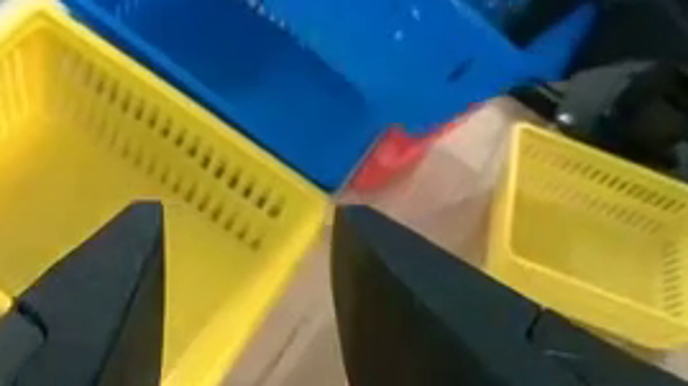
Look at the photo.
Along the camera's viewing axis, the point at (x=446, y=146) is 658 mm out.
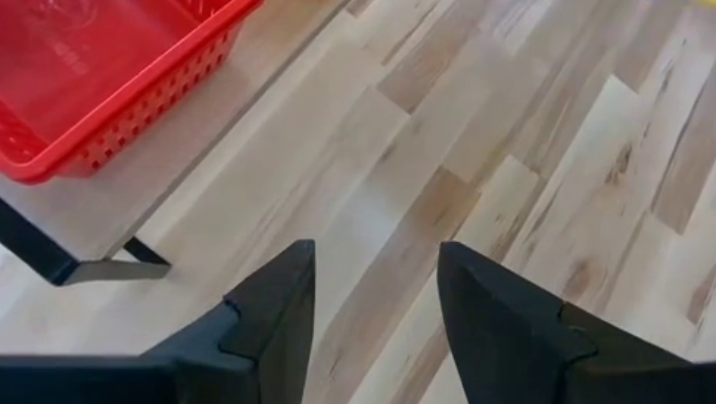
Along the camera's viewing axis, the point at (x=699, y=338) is 431 mm out.
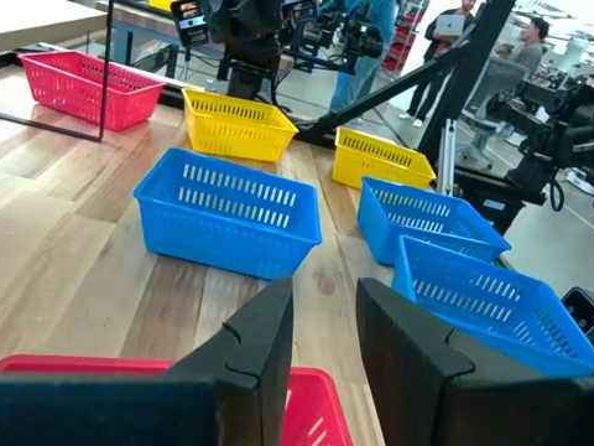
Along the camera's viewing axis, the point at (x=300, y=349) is 301 mm out.
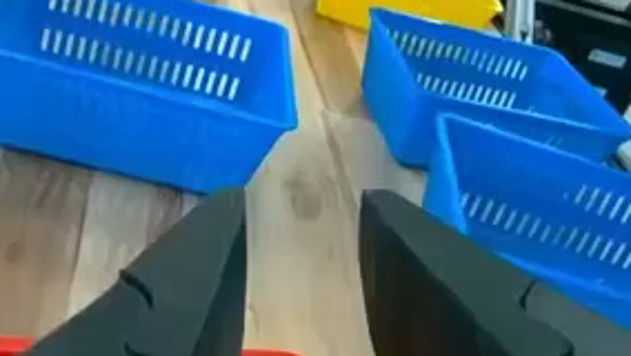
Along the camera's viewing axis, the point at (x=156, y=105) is 319 mm out.
